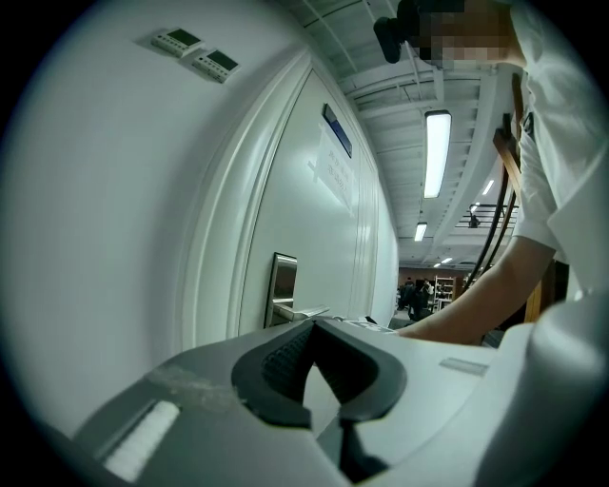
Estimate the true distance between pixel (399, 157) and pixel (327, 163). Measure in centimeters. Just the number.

141.1

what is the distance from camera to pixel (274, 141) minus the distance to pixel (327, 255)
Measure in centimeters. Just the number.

-20.2

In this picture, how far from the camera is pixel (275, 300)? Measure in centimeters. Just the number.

29.7

